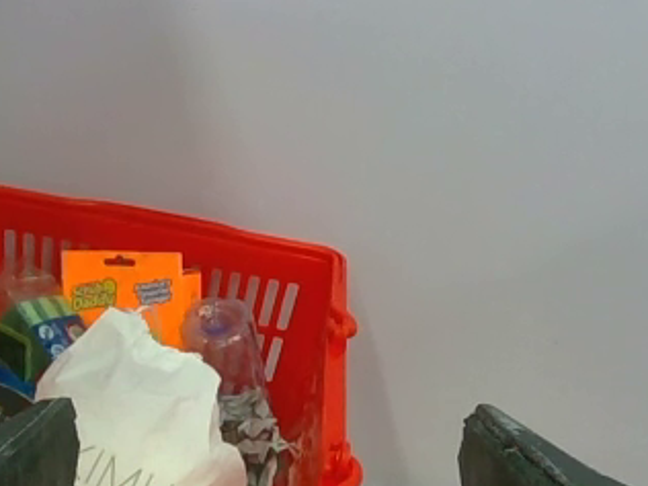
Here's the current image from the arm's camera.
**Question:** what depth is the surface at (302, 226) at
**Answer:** 26.7 in

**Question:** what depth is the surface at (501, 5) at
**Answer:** 24.0 in

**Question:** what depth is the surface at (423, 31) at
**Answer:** 24.4 in

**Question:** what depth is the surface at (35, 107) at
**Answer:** 25.6 in

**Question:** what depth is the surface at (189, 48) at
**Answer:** 24.8 in

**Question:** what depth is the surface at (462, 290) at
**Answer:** 27.3 in

